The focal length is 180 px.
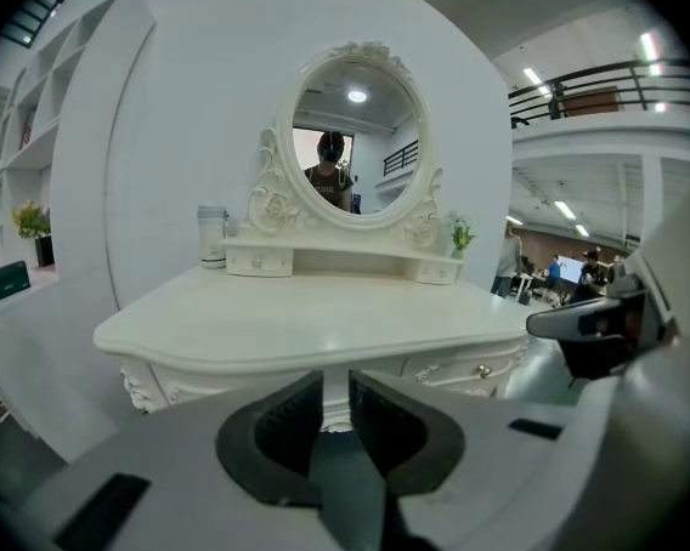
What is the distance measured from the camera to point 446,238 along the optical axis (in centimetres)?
65.8

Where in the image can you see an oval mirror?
[352,138]

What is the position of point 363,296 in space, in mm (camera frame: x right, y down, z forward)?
(43, 48, 408)

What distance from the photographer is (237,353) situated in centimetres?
18.1

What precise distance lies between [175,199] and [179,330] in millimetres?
504

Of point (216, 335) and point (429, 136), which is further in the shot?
point (429, 136)

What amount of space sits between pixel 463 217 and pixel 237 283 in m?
0.739

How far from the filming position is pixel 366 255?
0.571m

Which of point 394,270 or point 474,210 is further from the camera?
point 474,210

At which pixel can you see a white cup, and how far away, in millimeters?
[214, 238], 426 millimeters

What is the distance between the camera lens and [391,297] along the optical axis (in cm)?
42.2

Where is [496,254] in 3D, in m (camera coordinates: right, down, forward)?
(0.807, -0.116, 0.821)

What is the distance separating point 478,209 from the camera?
69.6 cm

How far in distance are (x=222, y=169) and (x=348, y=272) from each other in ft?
1.662

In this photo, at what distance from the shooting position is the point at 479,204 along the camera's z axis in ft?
2.270

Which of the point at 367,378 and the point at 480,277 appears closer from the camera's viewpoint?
the point at 367,378

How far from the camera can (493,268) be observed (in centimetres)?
84.4

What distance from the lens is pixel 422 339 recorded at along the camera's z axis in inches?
10.21

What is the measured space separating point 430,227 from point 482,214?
13.56 inches
